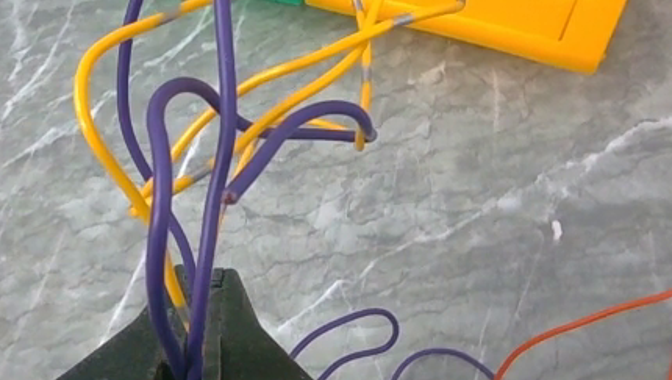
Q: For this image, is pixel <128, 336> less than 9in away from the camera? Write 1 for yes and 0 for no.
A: 1
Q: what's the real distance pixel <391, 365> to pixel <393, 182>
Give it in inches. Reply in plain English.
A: About 2.9in, straight-line.
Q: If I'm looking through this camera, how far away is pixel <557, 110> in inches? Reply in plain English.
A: 11.5in or so.
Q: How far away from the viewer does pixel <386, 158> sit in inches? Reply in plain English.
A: 11.5in.
